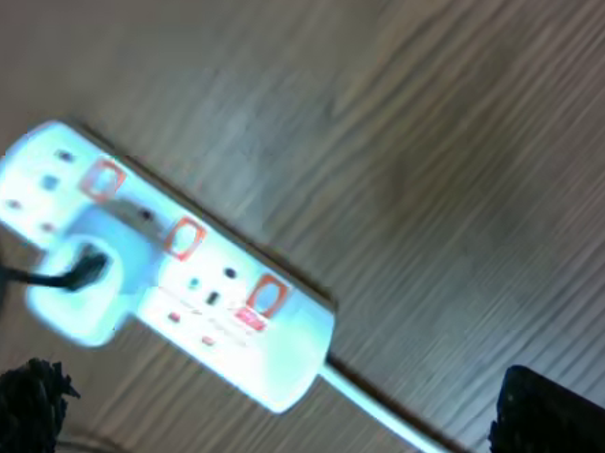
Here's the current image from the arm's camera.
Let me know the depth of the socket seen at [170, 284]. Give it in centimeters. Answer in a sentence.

The camera's distance to the socket seen at [170, 284] comes out to 23.8 cm.

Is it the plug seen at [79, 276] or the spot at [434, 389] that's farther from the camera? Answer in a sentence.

Between the spot at [434, 389] and the plug seen at [79, 276], the one that lies farther from the camera is the spot at [434, 389].

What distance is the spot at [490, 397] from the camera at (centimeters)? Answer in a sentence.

From where the picture was taken, the spot at [490, 397] is about 26.6 cm away.

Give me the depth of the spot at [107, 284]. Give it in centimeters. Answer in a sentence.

The camera's distance to the spot at [107, 284] comes out to 20.7 cm.

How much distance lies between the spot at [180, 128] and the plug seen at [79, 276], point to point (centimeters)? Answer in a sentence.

A string stretched from the spot at [180, 128] to the plug seen at [79, 276] would measure 10.0 cm.

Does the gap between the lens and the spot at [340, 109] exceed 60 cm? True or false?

false

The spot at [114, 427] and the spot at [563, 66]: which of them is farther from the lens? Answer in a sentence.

Comparing the spot at [114, 427] with the spot at [563, 66], the object at greater depth is the spot at [114, 427].

